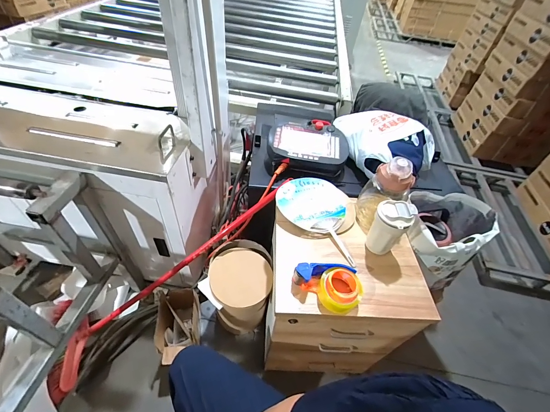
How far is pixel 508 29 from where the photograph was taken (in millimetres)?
1849

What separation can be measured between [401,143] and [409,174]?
224mm

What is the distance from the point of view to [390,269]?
72.8cm

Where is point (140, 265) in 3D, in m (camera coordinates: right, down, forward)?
(-0.538, 0.237, 1.073)

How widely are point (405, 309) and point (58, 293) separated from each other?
1287 millimetres

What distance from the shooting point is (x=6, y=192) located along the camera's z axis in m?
0.617

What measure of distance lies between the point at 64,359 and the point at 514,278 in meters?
2.128

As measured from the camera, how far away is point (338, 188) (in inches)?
35.92

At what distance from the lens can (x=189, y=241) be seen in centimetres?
96.8

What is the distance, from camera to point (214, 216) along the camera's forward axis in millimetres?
1254

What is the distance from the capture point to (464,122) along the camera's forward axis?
2.097 m

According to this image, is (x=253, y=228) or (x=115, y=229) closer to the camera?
(x=115, y=229)

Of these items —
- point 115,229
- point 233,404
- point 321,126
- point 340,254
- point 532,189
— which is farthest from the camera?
point 532,189

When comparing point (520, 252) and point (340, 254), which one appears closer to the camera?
point (340, 254)

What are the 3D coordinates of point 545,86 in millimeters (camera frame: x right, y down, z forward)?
(1545, -683, 1535)

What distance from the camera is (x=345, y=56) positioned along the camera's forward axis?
1.467 meters

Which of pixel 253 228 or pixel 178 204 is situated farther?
pixel 253 228

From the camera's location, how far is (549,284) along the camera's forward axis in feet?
4.977

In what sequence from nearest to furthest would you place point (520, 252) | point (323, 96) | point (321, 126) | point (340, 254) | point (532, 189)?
1. point (340, 254)
2. point (321, 126)
3. point (323, 96)
4. point (520, 252)
5. point (532, 189)

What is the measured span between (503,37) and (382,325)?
7.665 ft

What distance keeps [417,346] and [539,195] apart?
128.7 cm

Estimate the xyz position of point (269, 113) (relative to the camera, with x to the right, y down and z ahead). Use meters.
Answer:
(-0.026, -0.416, 1.204)

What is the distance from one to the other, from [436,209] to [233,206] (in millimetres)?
799
